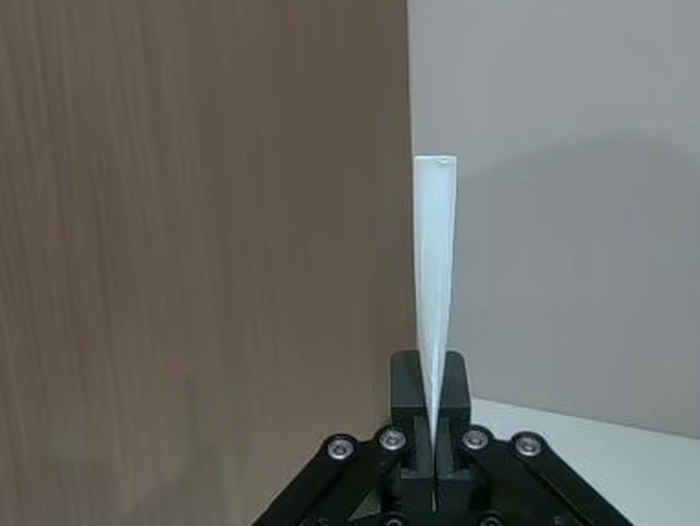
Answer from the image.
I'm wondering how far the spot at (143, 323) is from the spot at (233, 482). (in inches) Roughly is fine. My estimate is 6 in.
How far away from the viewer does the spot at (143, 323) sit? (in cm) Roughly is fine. 37 cm from the camera.
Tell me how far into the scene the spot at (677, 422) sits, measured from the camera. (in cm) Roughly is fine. Maybe 65 cm.
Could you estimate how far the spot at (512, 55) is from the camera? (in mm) Approximately 577 mm.
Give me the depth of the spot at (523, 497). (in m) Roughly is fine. The spot at (523, 497) sits about 0.15 m away.
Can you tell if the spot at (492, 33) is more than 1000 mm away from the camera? No.
